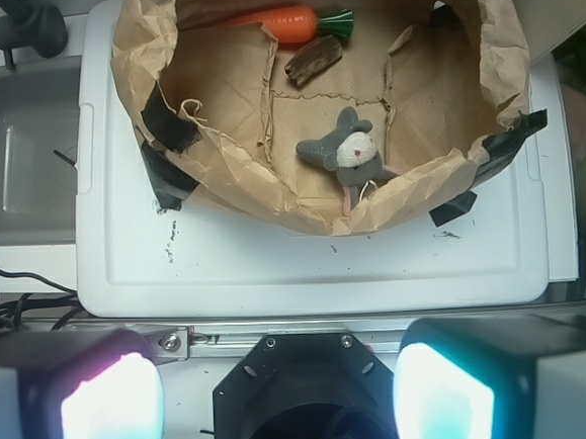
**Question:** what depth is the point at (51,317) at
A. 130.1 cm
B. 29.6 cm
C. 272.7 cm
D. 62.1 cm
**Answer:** B. 29.6 cm

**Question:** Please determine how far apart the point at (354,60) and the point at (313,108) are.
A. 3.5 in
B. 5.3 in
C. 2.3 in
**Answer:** C. 2.3 in

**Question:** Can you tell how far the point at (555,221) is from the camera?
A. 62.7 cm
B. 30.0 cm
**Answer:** B. 30.0 cm

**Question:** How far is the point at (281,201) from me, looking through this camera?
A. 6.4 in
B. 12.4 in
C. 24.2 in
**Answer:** A. 6.4 in

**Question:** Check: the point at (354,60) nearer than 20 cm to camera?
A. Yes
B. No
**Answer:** B. No

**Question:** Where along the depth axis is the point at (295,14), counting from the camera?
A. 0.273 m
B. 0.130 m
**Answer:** A. 0.273 m

